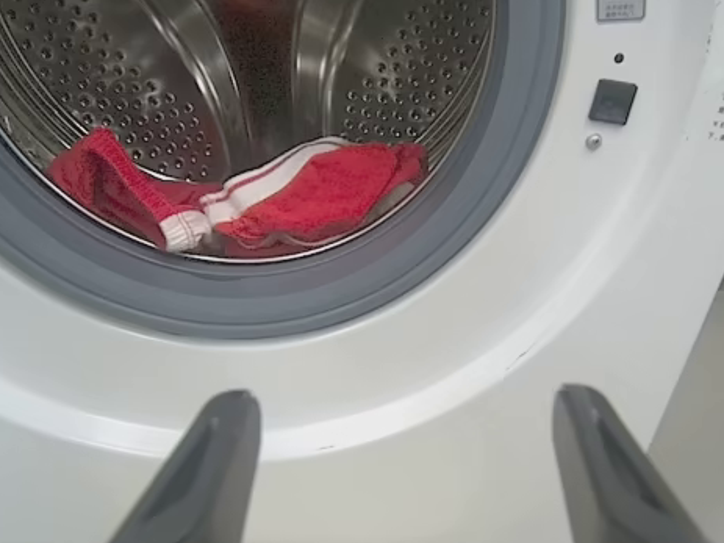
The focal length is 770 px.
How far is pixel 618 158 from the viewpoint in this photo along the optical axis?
41.2 cm

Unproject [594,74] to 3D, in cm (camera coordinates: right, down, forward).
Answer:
(12.0, -10.0, 39.1)

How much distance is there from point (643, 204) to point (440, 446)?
203 mm

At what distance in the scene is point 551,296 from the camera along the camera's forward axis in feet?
1.512

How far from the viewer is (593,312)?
45.3cm

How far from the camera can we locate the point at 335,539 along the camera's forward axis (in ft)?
1.759

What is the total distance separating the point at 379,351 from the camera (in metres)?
0.482

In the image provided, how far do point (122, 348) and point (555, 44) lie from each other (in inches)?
11.46

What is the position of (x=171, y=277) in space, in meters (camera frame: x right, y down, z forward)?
(-0.112, 0.005, 0.456)

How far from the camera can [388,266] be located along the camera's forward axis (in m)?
0.460

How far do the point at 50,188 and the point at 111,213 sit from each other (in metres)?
0.037

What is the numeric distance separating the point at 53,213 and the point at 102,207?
34 millimetres

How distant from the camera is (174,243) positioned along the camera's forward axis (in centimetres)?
46.2

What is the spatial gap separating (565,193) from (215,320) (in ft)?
0.714

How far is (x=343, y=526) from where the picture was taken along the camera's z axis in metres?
0.532

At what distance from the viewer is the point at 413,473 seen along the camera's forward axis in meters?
0.509

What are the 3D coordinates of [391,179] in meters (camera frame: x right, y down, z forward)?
(0.020, -0.057, 0.485)

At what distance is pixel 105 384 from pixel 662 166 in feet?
1.122
